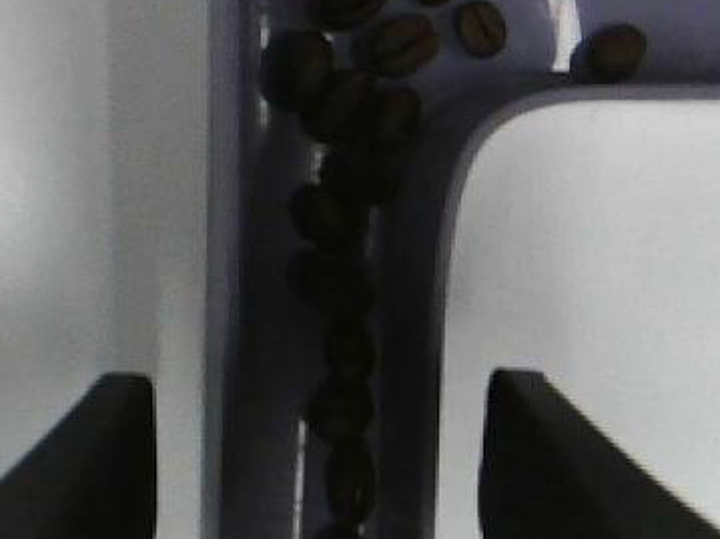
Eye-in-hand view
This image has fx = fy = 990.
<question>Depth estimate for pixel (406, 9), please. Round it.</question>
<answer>15 centimetres.</answer>
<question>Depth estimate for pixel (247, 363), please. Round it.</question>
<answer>14 centimetres.</answer>
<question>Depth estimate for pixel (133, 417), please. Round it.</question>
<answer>11 centimetres.</answer>
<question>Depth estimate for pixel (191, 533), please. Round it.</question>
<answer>15 centimetres.</answer>
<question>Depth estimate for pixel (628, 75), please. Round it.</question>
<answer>16 centimetres.</answer>
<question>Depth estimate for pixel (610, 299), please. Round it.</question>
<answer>16 centimetres.</answer>
